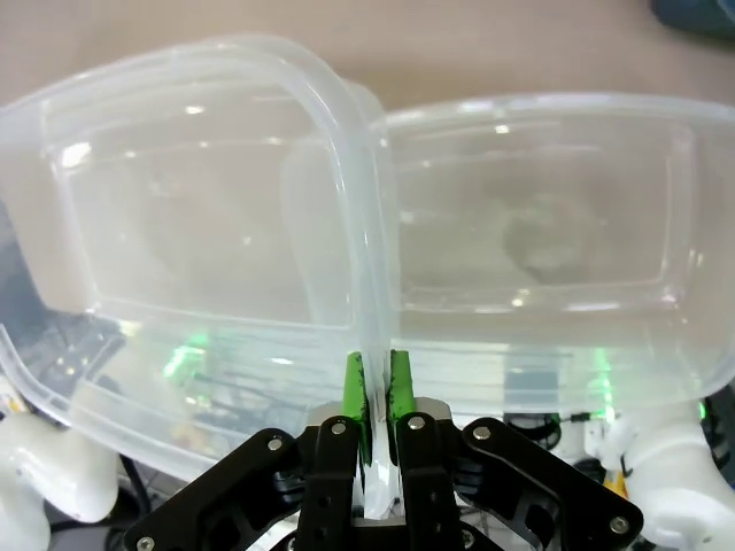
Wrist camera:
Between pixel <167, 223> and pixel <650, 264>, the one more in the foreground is pixel <650, 264>.
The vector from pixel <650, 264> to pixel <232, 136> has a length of 37.5 cm.
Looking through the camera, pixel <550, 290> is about 34.0 cm away.
